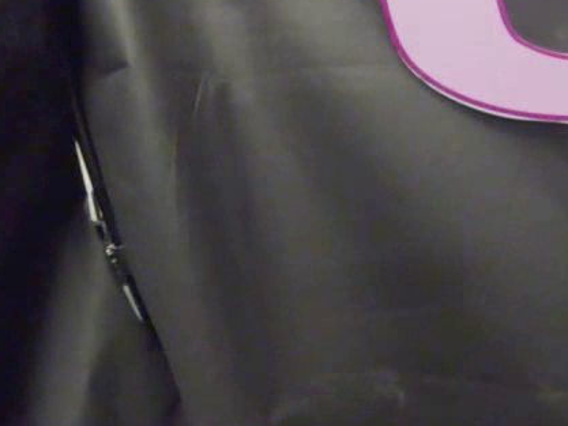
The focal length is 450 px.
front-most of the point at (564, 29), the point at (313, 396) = point at (564, 29)
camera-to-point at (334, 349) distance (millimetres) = 356
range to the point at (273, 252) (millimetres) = 340
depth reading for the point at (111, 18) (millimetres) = 294
